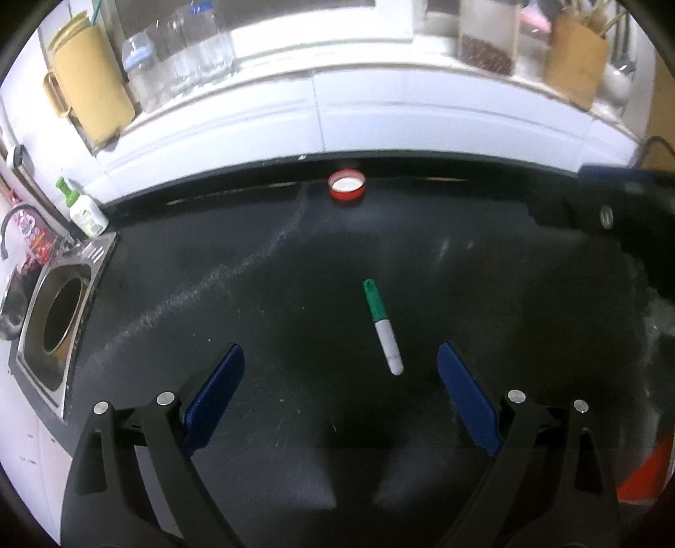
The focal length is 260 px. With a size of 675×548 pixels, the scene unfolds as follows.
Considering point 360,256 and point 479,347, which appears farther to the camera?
point 360,256

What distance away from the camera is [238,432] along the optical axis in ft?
0.670

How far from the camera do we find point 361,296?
0.887 feet

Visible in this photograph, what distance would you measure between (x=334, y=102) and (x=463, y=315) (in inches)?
11.73

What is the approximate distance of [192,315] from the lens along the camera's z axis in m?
0.278

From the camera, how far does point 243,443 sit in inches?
7.80

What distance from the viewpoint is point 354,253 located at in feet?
0.987

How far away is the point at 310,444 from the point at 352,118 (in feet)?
1.243

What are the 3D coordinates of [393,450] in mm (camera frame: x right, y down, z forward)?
(48, 156, 186)

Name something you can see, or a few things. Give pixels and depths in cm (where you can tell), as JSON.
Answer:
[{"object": "soap bottle", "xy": [84, 208]}, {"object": "steel sink", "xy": [55, 312]}, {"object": "green cap", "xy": [375, 301], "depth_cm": 26.2}, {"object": "black counter", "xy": [253, 295], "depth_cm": 28.4}, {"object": "red jar lid", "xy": [346, 185], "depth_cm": 34.6}]

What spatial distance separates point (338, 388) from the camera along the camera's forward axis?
0.732ft

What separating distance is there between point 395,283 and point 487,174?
0.247 meters

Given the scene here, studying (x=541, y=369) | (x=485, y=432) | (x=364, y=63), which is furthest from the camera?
(x=364, y=63)

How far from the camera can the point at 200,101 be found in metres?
0.263

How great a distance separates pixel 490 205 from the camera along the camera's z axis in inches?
12.75

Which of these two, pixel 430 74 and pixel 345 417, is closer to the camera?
pixel 345 417

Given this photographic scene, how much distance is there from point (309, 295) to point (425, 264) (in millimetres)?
133

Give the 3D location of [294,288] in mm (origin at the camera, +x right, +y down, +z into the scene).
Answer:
(-49, 17, 284)
